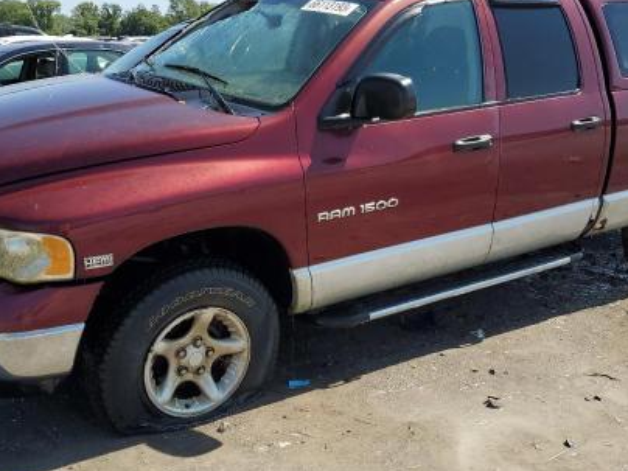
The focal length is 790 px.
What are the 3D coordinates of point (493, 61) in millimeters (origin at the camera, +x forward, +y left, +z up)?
(4201, -962, 934)

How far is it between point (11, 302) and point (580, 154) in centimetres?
323

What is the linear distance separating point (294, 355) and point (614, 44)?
2.75 metres

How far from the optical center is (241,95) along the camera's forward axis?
373cm

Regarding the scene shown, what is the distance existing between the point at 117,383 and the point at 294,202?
3.51 ft

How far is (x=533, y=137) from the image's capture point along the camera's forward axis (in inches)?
170

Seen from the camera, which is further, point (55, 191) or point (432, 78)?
point (432, 78)

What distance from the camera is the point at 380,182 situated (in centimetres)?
372

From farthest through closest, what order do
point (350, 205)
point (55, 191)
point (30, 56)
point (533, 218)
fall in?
1. point (30, 56)
2. point (533, 218)
3. point (350, 205)
4. point (55, 191)

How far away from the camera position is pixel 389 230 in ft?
12.6

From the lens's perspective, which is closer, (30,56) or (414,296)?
(414,296)

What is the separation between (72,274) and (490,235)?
7.48 feet

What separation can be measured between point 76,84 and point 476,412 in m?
2.63

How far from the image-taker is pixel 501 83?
166 inches

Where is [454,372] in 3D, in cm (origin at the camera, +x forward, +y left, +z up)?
(423, -75, -73)

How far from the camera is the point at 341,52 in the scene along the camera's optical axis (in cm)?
370

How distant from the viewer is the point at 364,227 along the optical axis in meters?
3.76

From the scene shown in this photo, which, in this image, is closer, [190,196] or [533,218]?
[190,196]

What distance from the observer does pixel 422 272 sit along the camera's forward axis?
4106 millimetres

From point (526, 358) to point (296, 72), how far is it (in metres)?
2.07

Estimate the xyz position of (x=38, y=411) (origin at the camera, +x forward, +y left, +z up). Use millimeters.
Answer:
(3680, 1285, -817)

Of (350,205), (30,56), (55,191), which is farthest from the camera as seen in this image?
(30,56)

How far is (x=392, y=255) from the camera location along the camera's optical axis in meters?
3.91
